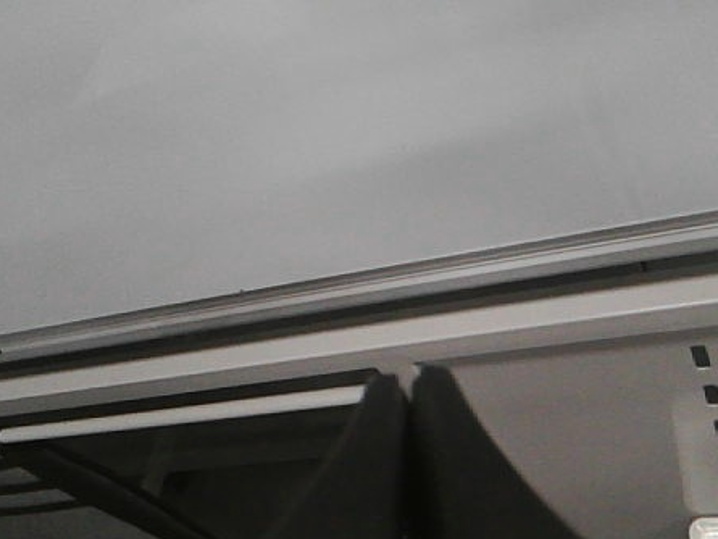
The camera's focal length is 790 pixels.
pixel column 449, row 4 observed depth: 22.1 centimeters.
pixel column 691, row 2 observed depth: 20.9 centimeters.
pixel column 102, row 73 observed depth: 26.3 centimeters.
pixel column 36, row 528 observed depth: 69.8 centimeters.
